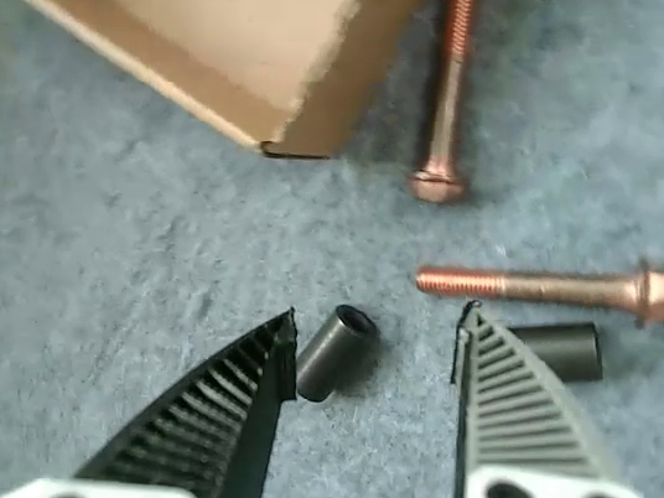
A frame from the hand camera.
the copper-coloured bolt seen at (543, 286) vs pixel (281, 393), which is further away
Answer in a sentence.
The farther one is the copper-coloured bolt seen at (543, 286).

I'm checking: pixel (130, 87) further than 400mm from the camera? Write 1 for yes and 0 for no.
0

Where along the depth axis is the short black sleeve seen at (335, 352), counting from the camera? Answer in a sentence.
It's roughly 195mm from the lens.

